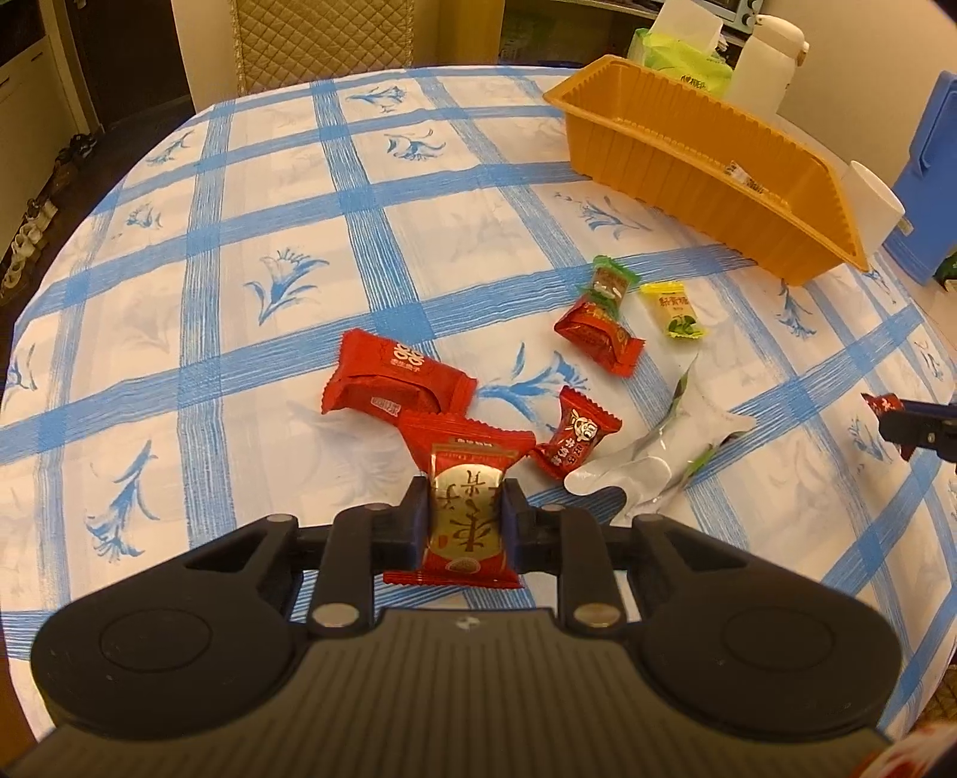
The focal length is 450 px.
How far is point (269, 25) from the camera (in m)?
0.68
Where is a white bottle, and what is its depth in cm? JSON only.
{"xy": [769, 60], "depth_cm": 31.0}
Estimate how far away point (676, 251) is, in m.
0.29
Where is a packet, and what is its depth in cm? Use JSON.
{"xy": [466, 458], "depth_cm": 14.3}
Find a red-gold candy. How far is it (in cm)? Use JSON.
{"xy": [586, 422], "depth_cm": 18.6}
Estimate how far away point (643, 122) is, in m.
0.39
